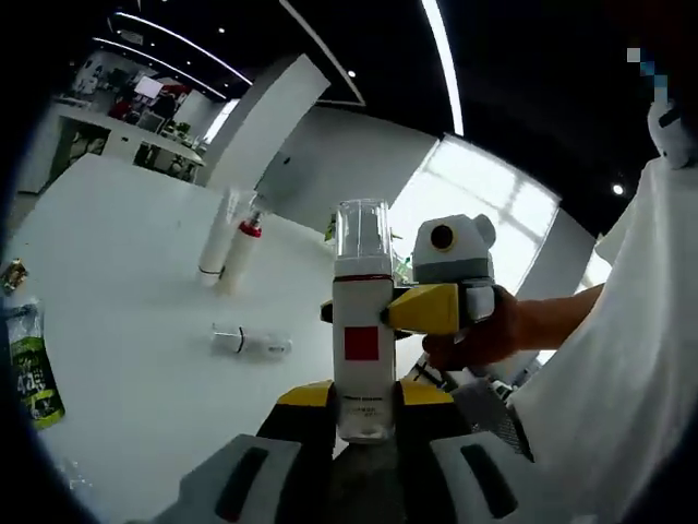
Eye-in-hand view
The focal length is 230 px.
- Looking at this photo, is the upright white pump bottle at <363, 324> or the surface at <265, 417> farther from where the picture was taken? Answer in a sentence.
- Measured from the camera, the farther of the upright white pump bottle at <363, 324> and the surface at <265, 417> is the surface at <265, 417>.
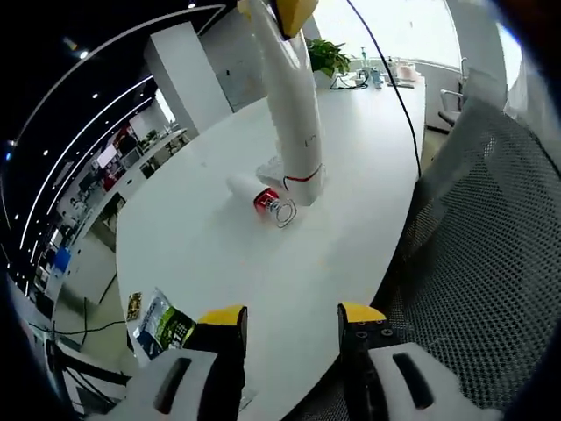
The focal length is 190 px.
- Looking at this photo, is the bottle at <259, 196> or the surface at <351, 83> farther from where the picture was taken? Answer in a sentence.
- Measured from the camera, the farther of the bottle at <259, 196> and the surface at <351, 83> is the surface at <351, 83>.
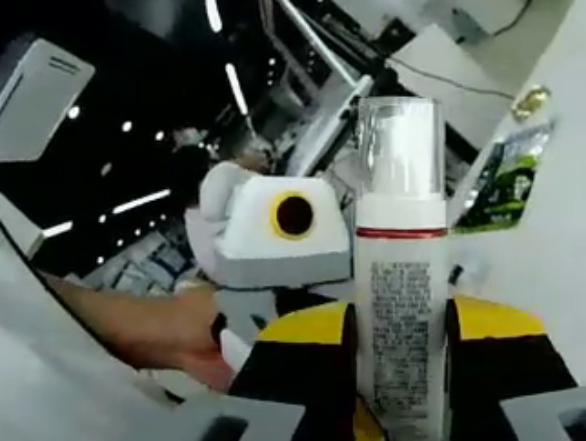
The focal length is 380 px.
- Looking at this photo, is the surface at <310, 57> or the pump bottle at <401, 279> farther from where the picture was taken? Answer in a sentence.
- Measured from the camera, the farther of the surface at <310, 57> and the pump bottle at <401, 279> is the surface at <310, 57>.
